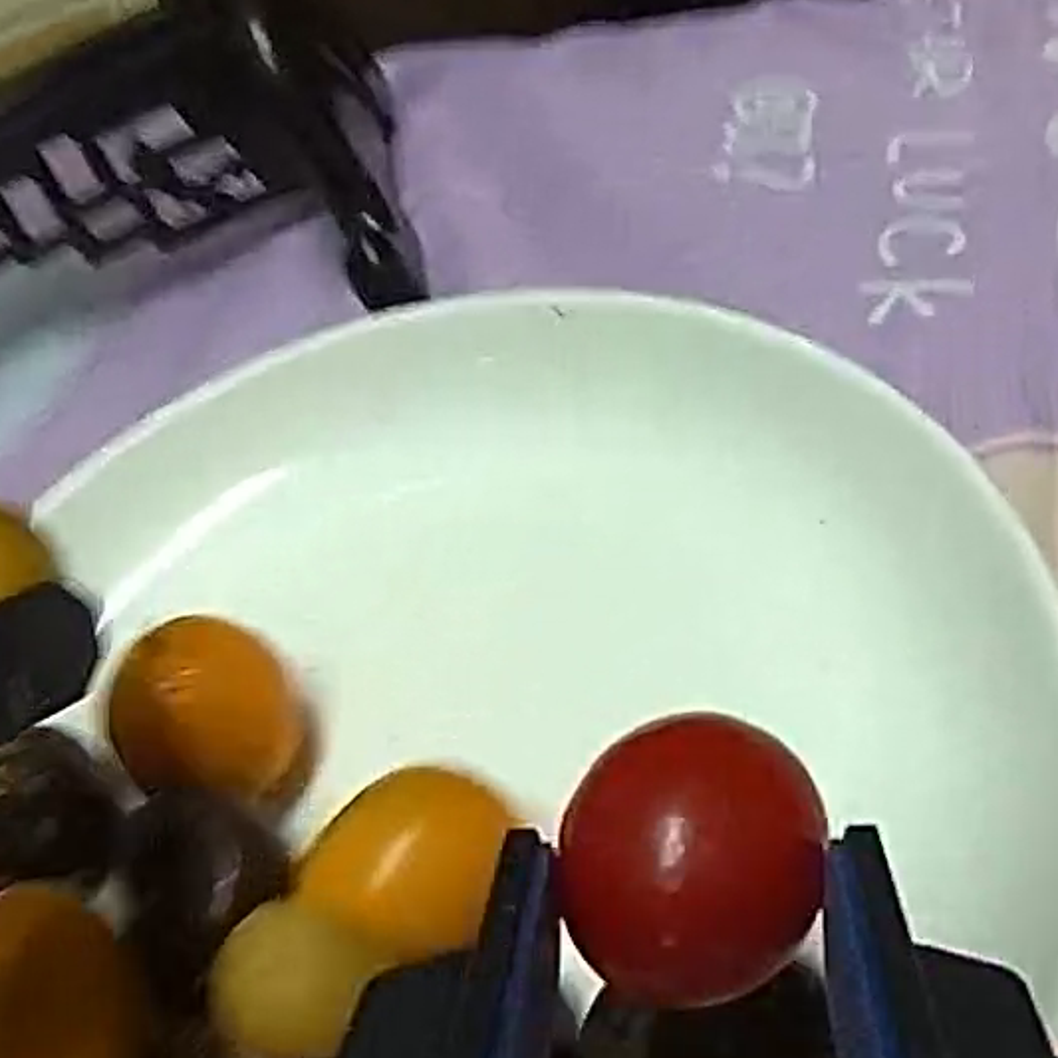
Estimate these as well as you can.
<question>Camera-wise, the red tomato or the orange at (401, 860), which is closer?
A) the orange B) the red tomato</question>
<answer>B</answer>
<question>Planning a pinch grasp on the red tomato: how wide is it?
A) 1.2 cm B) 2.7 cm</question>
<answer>B</answer>
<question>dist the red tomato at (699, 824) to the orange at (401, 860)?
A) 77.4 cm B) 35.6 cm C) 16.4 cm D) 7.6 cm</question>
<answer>D</answer>
